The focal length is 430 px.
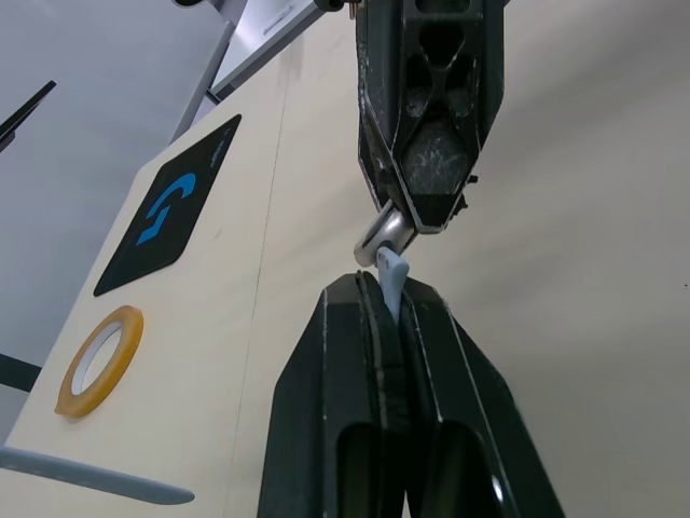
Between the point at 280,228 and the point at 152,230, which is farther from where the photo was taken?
the point at 152,230

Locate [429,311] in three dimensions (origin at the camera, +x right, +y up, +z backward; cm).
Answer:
(1.5, -0.9, -7.2)

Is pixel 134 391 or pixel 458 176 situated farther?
pixel 134 391

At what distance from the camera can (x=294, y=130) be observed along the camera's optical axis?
1.581ft

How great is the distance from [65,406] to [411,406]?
20.67 inches

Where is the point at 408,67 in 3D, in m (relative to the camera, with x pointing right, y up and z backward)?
(0.013, 0.038, -0.084)

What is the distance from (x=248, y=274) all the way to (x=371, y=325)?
32.3cm

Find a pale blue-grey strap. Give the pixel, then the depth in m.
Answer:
(390, 275), 0.078 m

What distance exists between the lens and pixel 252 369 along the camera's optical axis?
0.312 m

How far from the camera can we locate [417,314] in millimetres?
71

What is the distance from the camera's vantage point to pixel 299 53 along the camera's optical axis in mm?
606

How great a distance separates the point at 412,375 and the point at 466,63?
2.41 inches

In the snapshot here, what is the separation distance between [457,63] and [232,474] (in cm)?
27.5

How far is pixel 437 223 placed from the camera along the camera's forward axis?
0.090 metres

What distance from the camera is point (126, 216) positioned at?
2.377ft

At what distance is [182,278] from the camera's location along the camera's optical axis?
1.530ft

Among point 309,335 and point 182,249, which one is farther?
point 182,249

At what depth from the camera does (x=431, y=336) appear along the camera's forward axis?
0.220 ft
